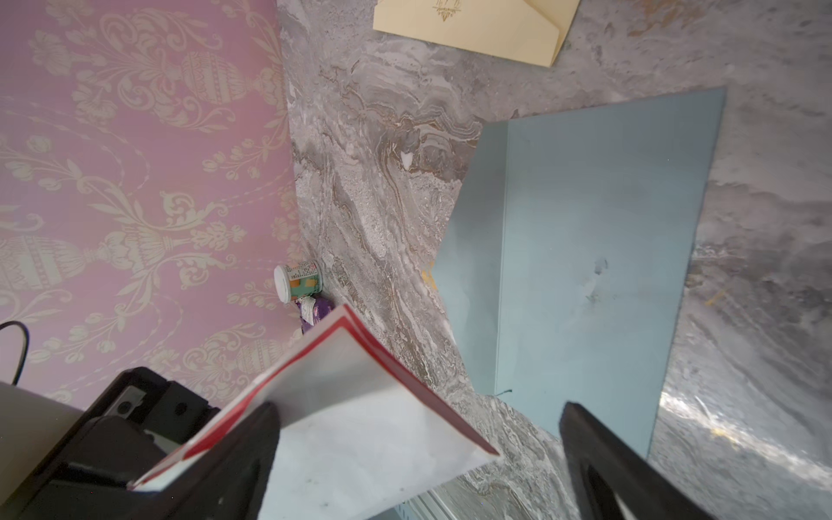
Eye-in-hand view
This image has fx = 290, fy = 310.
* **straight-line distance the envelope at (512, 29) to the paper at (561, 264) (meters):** 0.15
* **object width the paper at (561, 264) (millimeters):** 168
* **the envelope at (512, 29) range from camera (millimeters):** 198
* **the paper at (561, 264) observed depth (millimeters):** 203
